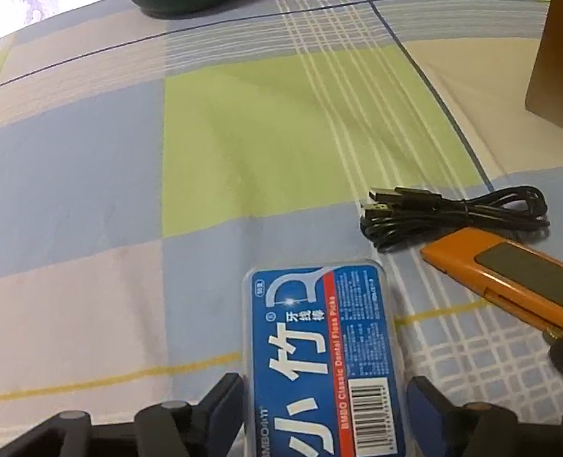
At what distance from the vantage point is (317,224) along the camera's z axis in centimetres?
22.5

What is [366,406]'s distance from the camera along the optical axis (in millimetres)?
127

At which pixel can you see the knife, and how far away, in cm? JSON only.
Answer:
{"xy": [553, 293], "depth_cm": 16.8}

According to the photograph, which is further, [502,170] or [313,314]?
[502,170]

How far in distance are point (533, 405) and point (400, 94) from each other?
0.20m

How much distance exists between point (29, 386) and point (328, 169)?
186 mm

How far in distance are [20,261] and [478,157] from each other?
26.1 cm

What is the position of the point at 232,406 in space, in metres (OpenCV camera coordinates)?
(-0.014, 0.049, 0.122)

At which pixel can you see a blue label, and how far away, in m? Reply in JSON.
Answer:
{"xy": [327, 368], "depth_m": 0.136}

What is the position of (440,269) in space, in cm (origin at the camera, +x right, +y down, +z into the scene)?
(7.2, 1.8, 20.3)

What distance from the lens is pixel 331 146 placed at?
258 mm

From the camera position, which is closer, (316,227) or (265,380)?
(265,380)

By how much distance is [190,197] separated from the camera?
244mm

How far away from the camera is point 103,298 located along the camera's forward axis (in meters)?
0.21

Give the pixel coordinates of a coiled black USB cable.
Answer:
[452,215]

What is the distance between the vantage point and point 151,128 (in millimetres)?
284

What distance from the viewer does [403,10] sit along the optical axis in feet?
1.16

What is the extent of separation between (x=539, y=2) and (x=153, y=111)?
1.189ft

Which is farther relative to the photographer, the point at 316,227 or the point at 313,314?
the point at 316,227

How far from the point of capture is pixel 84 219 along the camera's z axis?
0.24m
